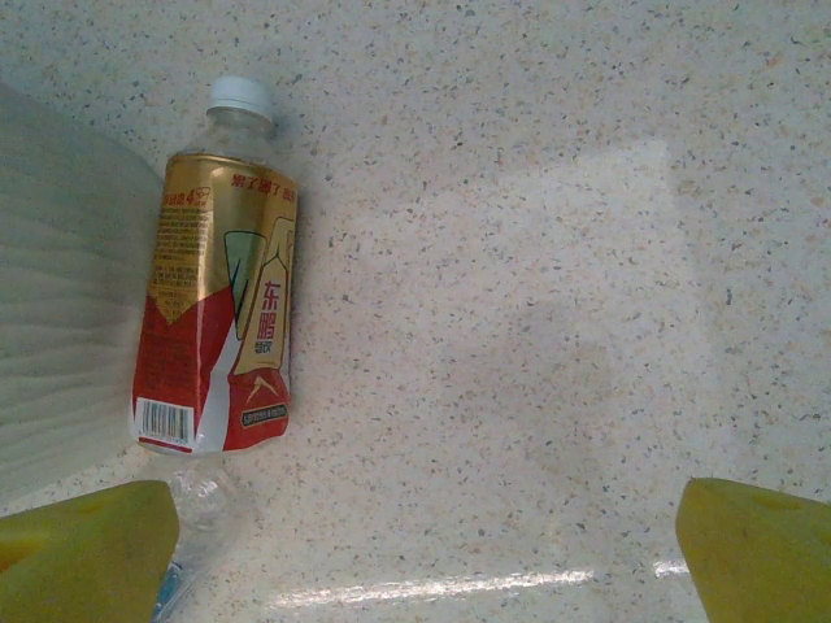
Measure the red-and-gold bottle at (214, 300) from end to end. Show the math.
Actual size ≈ 17.7 cm
Opposite edges: (209, 452), (222, 79)
Apparent size = √((222 − 209)² + (452 − 79)²) = 373 px
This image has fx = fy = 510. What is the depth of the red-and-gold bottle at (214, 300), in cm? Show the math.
Depth = focal length × actual size / apparent size = 510 × 17.7 / 373 = 24.2 cm
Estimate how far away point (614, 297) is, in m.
0.249
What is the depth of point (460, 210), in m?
0.266
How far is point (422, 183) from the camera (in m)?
0.270
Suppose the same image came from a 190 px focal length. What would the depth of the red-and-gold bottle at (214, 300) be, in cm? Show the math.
Depth = focal length × actual size / apparent size = 190 × 17.7 / 373 = 9.0 cm
